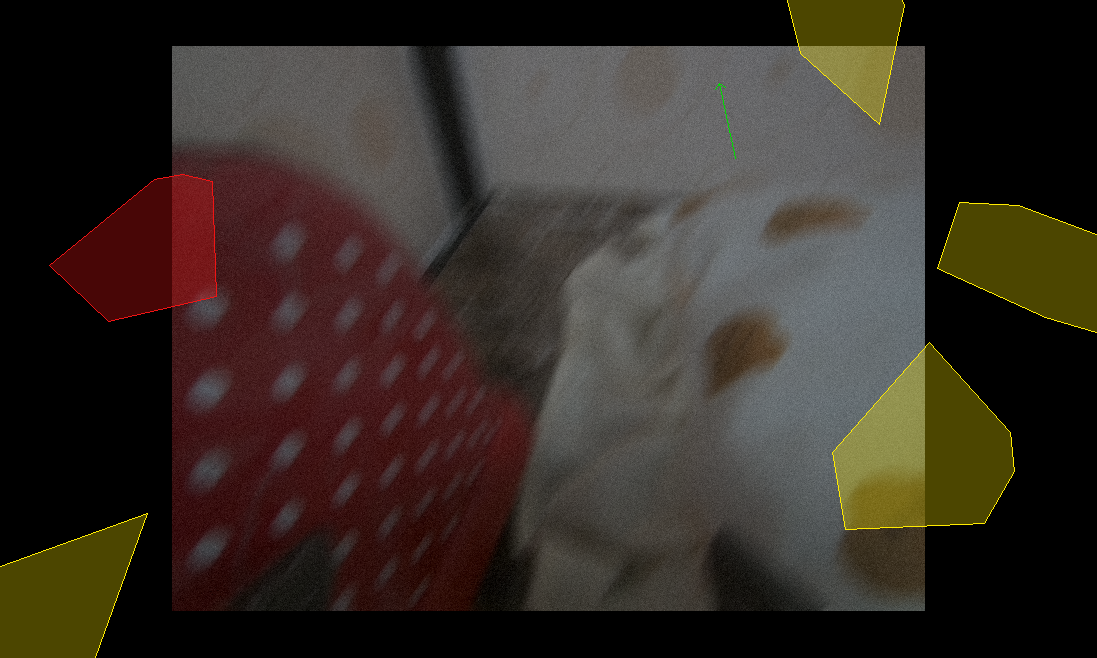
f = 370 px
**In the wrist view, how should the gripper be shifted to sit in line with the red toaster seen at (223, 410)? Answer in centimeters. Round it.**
It needs 7 centimetres left and 4 centimetres up.

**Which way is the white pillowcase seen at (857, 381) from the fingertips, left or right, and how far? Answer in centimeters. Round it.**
About 11 centimetres right.

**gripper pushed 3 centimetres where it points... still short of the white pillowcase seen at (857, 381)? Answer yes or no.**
yes

